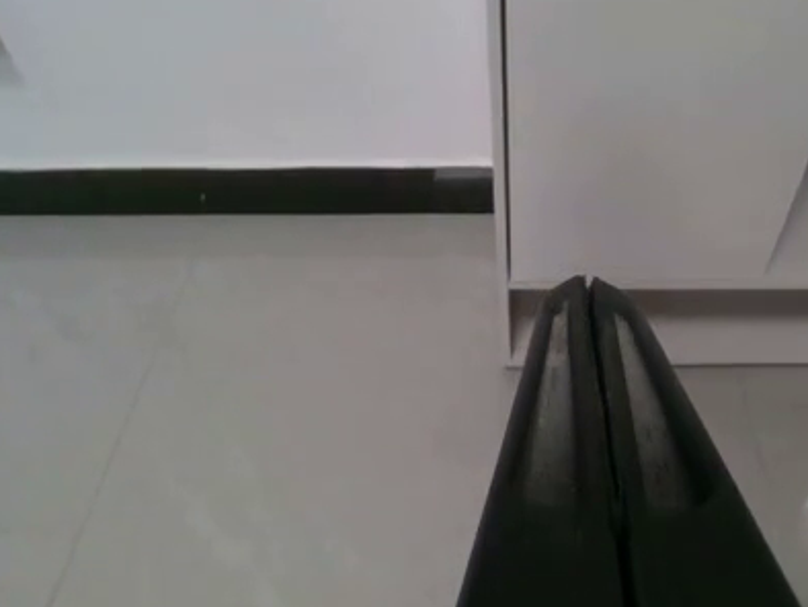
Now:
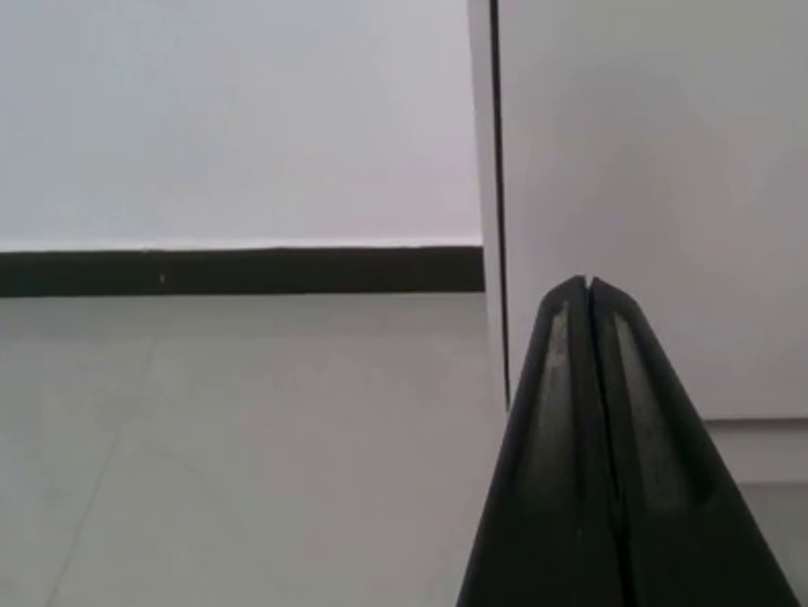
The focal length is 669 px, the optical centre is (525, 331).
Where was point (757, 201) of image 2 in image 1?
[706, 66]
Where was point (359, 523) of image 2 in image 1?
[381, 393]
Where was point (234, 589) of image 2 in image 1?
[275, 444]
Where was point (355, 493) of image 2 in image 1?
[377, 370]
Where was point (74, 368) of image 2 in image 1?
[127, 272]
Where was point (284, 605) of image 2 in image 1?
[317, 456]
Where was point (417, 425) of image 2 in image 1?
[430, 317]
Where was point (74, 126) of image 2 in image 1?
[137, 51]
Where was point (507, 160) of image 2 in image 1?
[512, 25]
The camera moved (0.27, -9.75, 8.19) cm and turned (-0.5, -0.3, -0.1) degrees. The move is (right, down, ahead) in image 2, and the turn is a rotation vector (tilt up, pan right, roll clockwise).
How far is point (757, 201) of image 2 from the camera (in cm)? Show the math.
Match in image 1: (706, 66)
Lens distortion: small
With the camera's turn undone = (706, 66) rotated by (0.5, 0.3, 0.1) degrees = (711, 59)
Disparity in y = 59 - 201 = -142 px
Pixels from centre = 59 - 331 = -272 px
Depth = (focal length * move down - pixels from centre * move ahead) / disparity = (669 * (-9.75) - (-272) * 8.19) / (-142) = (-6522.75 - (-2227.68)) / (-142) = -4295.07 / (-142) = 30.2 cm
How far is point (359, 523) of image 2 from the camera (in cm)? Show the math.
Match in image 1: (381, 393)
Lens distortion: small
With the camera's turn undone = (381, 393) rotated by (0.5, 0.3, 0.1) degrees = (385, 387)
Disparity in y = 387 - 523 = -136 px
Pixels from centre = 387 - 331 = 56 px
Depth = (focal length * move down - pixels from centre * move ahead) / disparity = (669 * (-9.75) - 56 * 8.19) / (-136) = (-6522.75 - 458.64) / (-136) = -6981.39 / (-136) = 51.3 cm
